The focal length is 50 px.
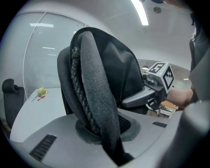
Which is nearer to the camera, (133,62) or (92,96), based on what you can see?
(92,96)

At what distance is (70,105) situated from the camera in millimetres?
67

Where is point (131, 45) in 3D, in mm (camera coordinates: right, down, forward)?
(1323, -1934, 1932)

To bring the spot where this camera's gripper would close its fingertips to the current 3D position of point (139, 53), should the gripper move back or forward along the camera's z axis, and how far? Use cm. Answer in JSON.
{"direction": "forward", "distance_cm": 171.9}

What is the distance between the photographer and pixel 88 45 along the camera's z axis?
0.215 ft

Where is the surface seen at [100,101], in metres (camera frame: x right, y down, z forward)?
(-0.006, 0.022, 0.058)

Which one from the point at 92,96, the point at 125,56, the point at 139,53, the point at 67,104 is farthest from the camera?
the point at 139,53

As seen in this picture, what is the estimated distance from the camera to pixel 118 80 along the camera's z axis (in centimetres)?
12.4

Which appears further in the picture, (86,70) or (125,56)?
(125,56)

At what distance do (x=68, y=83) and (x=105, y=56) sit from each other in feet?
0.332

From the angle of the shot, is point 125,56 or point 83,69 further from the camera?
point 125,56

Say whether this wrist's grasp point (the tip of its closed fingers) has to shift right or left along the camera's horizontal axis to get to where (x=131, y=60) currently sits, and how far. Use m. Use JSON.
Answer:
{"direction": "right", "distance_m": 0.071}

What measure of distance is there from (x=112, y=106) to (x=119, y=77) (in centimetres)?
8.2

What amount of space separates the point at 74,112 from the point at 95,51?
100 mm

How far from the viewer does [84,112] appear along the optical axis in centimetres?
6.6

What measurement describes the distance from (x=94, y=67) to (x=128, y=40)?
123.94 inches

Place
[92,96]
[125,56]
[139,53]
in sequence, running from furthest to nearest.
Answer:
[139,53] > [125,56] > [92,96]

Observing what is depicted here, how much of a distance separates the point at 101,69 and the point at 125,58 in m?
0.106

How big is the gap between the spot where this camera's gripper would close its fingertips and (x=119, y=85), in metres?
0.059

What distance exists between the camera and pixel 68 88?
0.070 metres

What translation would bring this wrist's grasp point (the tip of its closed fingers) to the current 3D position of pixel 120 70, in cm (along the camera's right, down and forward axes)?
(3.0, -8.8, 1.3)

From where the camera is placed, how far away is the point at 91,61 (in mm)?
63

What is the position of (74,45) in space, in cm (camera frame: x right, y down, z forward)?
(-6.3, -7.7, 7.4)

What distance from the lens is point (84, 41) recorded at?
6.7cm

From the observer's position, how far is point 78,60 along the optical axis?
0.073 m

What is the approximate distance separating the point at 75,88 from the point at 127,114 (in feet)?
0.303

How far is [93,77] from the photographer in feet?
0.200
